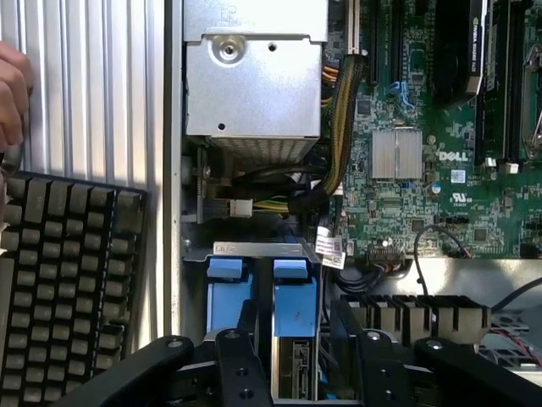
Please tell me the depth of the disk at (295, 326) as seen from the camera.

168mm

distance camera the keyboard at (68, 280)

299mm

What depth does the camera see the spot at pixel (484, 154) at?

289mm

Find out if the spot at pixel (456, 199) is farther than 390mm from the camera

no

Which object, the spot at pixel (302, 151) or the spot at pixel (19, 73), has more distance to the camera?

the spot at pixel (19, 73)

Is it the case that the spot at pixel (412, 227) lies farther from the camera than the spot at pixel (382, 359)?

yes

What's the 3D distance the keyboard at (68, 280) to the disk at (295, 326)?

236mm

